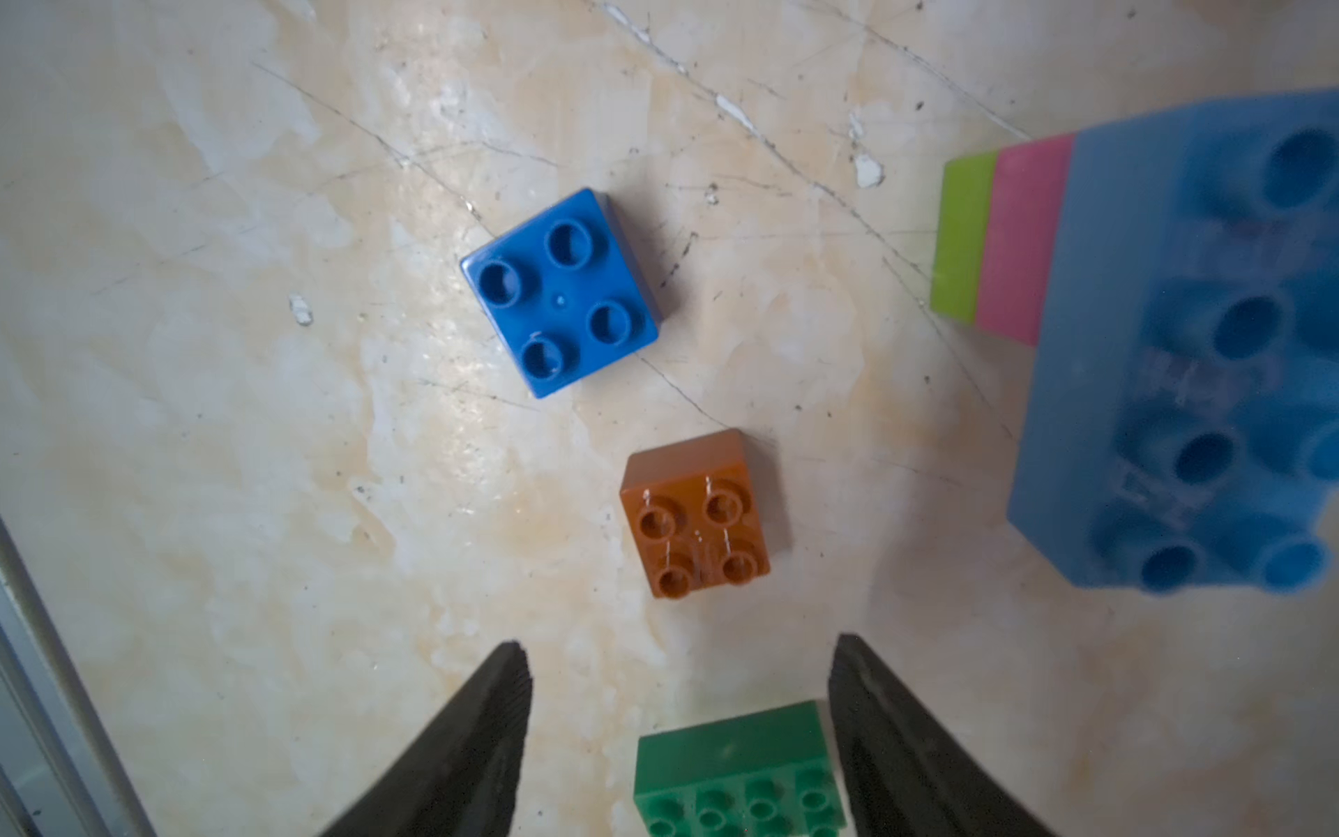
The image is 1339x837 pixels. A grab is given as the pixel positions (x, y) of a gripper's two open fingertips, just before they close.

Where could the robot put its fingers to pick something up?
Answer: [[602, 526], [792, 479]]

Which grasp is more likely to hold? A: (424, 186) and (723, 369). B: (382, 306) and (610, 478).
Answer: A

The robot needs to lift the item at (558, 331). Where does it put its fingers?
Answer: [[481, 340], [679, 239]]

